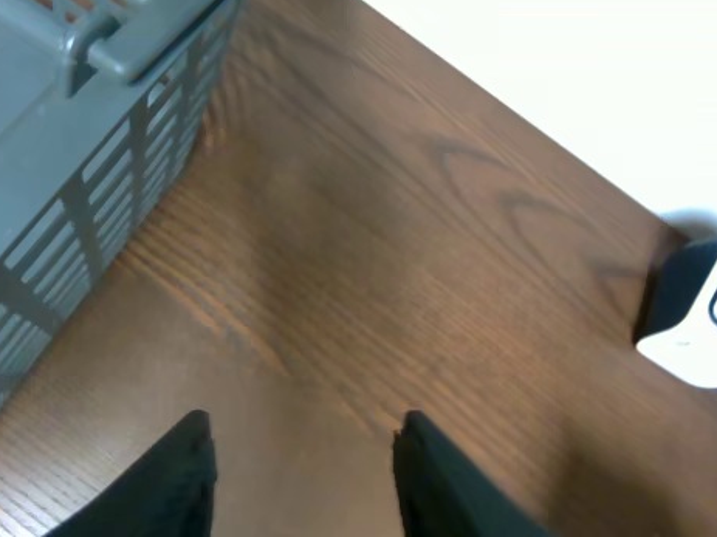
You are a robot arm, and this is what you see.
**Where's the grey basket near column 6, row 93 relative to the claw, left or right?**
left

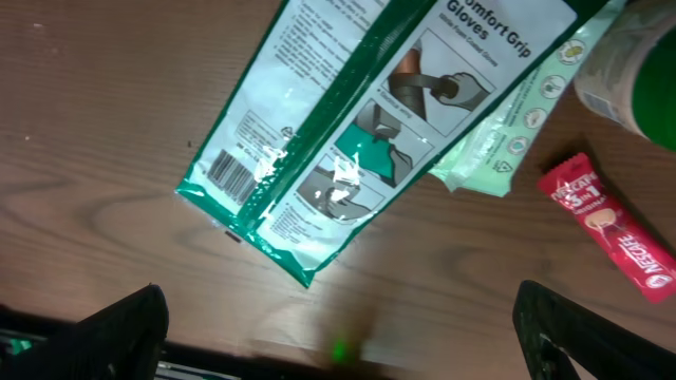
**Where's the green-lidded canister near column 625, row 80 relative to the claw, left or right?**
right

